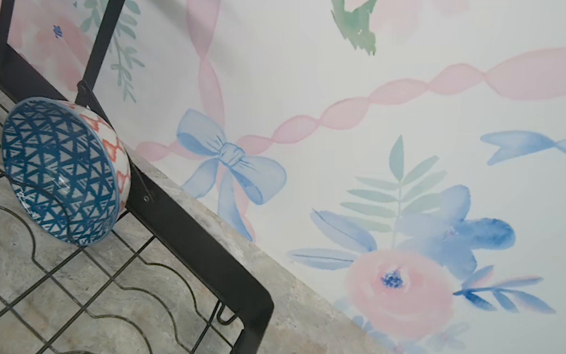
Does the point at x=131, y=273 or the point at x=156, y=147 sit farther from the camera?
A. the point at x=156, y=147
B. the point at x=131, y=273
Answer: A
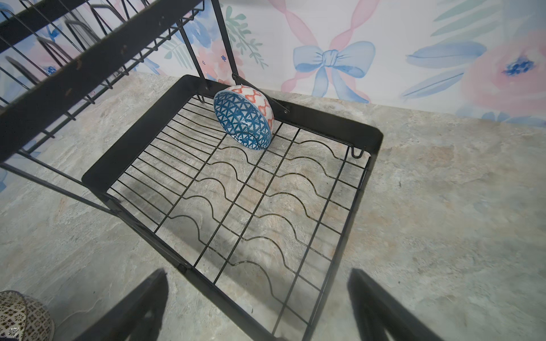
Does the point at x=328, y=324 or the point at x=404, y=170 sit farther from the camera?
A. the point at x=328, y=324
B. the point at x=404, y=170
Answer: B
